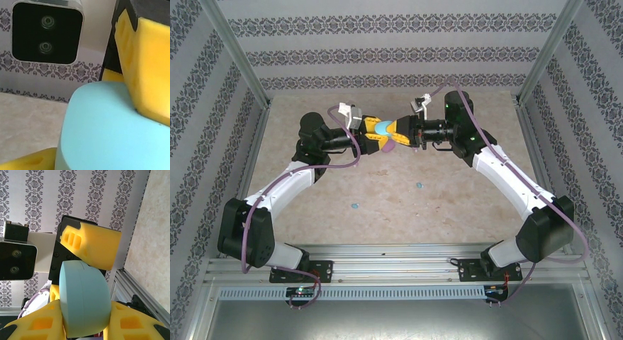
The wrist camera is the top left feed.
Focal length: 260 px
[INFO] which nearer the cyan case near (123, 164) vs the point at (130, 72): The cyan case near (123, 164).
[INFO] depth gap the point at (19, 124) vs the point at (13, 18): 524 mm.
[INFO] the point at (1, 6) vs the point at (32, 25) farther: The point at (1, 6).
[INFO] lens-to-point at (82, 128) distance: 73 mm.
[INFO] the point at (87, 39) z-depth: 176 mm.
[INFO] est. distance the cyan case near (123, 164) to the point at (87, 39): 123 mm.
